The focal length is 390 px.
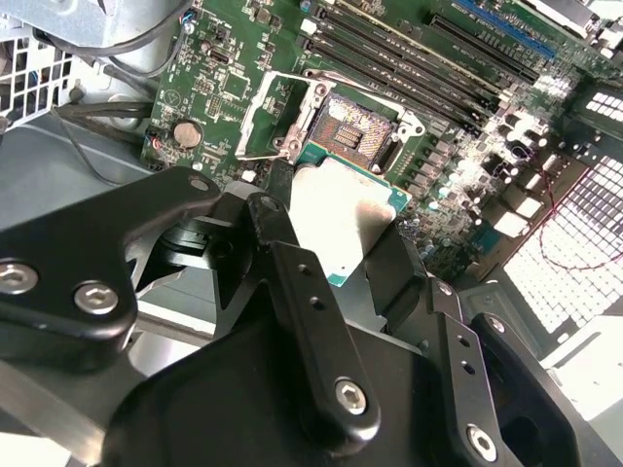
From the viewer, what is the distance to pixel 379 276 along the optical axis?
14.3 cm

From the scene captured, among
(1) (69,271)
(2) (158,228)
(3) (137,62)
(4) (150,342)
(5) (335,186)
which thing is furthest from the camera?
(4) (150,342)

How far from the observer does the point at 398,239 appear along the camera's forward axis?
0.465 ft

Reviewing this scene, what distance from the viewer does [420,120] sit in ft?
0.965

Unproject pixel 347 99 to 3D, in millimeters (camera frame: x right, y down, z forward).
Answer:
(27, -97, 283)

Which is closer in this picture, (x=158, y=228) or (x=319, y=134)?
(x=158, y=228)

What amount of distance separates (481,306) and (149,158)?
0.953 feet

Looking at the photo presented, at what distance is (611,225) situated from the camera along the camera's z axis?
0.255m

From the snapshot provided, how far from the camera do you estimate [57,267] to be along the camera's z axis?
0.213ft

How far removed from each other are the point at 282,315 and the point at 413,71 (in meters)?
0.248

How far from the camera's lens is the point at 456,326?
101mm

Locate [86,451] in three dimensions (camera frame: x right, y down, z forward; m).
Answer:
(-0.033, 0.033, 0.057)

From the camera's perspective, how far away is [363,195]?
143mm

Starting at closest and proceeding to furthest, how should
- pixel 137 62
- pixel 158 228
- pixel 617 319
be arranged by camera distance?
1. pixel 158 228
2. pixel 617 319
3. pixel 137 62

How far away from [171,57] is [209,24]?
3.5 centimetres

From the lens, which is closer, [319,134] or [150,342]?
[319,134]

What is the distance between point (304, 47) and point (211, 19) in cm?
6.4

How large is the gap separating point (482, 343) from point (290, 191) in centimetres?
7.5

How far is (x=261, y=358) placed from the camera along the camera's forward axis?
72mm

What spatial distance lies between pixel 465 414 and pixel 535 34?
277 mm

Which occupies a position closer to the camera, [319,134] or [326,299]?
[326,299]

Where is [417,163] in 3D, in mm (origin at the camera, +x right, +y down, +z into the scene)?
(87, -55, 313)

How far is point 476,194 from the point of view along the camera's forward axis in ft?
1.072
